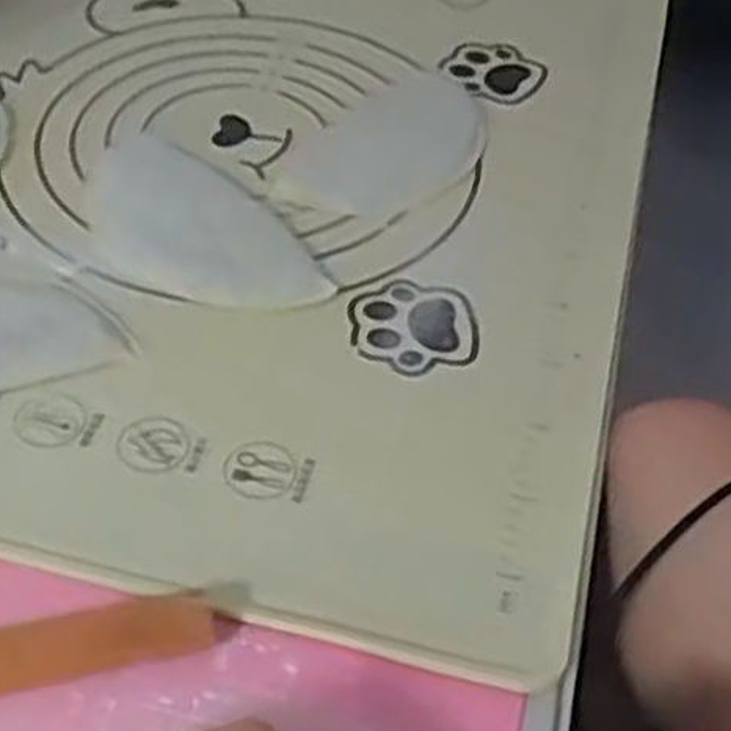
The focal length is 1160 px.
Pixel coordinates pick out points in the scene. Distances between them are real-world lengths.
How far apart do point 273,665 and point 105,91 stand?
16.91 inches

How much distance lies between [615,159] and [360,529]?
889 mm

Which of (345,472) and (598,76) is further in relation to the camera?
(598,76)

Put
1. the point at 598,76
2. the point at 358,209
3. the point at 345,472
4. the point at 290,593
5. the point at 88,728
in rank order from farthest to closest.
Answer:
the point at 598,76 > the point at 358,209 > the point at 345,472 > the point at 290,593 > the point at 88,728

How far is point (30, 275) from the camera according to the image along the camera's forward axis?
0.615m

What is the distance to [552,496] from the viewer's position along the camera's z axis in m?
0.555

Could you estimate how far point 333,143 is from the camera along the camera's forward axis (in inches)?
28.86

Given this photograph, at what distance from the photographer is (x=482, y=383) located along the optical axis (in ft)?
1.972

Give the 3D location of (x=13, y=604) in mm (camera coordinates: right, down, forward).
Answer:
(-147, 100, 472)

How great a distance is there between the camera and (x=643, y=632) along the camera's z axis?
52.9 cm

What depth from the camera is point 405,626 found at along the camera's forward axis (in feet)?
1.575

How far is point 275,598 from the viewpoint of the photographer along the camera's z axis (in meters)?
0.486

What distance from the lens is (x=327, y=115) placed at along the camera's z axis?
0.769 meters

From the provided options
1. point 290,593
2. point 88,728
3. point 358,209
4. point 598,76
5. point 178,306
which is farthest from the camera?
point 598,76

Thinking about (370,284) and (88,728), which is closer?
(88,728)

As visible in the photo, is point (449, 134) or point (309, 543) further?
point (449, 134)

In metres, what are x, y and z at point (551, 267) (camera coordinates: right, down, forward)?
(0.109, -0.056, 0.698)

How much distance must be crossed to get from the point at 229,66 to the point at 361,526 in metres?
0.392

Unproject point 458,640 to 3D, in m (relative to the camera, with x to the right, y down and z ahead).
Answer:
(0.039, 0.115, 0.479)

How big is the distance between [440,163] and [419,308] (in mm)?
136

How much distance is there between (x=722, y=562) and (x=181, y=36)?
0.507 m

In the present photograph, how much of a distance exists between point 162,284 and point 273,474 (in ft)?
0.466

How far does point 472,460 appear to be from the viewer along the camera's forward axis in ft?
1.855
